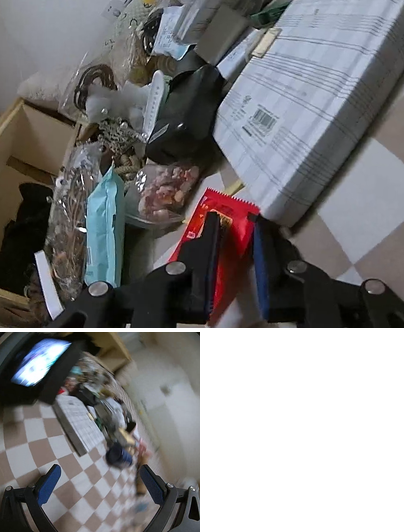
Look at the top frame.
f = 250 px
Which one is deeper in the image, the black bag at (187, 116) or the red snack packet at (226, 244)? The black bag
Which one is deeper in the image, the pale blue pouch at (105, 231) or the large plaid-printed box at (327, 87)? The pale blue pouch
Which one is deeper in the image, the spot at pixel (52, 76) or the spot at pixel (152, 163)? The spot at pixel (52, 76)
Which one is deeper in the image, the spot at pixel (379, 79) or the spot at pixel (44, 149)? The spot at pixel (44, 149)
